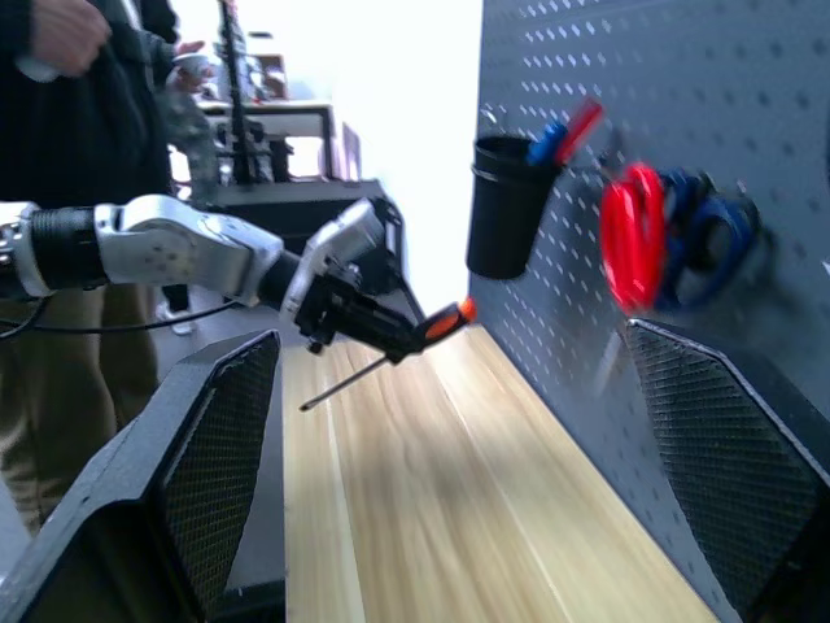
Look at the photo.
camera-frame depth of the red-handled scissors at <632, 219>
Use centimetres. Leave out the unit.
29.9
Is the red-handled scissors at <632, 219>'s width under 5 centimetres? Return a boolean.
true
